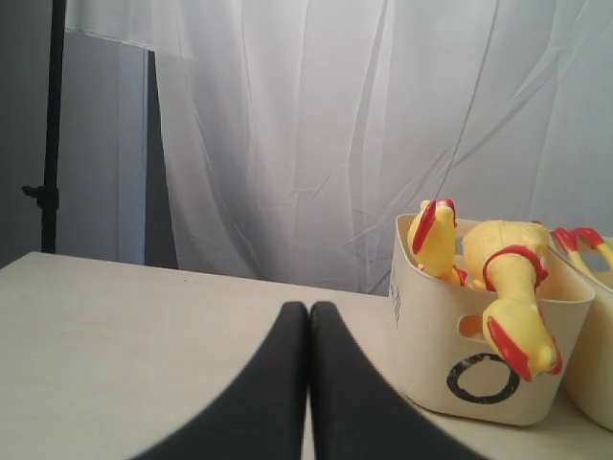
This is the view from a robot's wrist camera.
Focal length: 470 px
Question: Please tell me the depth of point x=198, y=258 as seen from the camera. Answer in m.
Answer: That's 0.983 m.

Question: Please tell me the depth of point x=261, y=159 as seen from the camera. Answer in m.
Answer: The camera is 0.847 m from point x=261, y=159.

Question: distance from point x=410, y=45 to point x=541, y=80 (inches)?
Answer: Approximately 8.3 in.

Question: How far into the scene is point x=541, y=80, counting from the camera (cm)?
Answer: About 74.1 cm from the camera.

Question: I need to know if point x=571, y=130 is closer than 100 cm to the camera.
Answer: yes

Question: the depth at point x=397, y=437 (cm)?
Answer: Maybe 6.4 cm.

